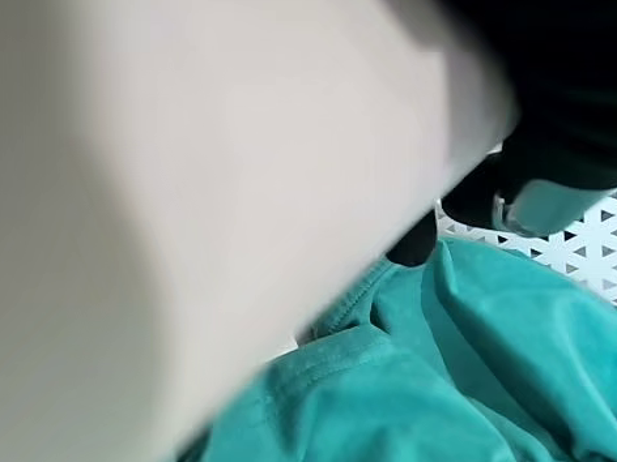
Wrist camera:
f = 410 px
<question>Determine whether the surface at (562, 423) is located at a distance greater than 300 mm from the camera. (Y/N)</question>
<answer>N</answer>
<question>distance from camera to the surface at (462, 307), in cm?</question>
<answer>About 15.7 cm</answer>
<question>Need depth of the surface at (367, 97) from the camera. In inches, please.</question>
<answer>About 2.2 in</answer>
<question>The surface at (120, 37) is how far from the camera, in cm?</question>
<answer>About 4.3 cm</answer>
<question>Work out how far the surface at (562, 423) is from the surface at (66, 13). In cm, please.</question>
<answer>About 16.8 cm</answer>
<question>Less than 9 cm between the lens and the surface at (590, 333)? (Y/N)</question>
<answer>N</answer>
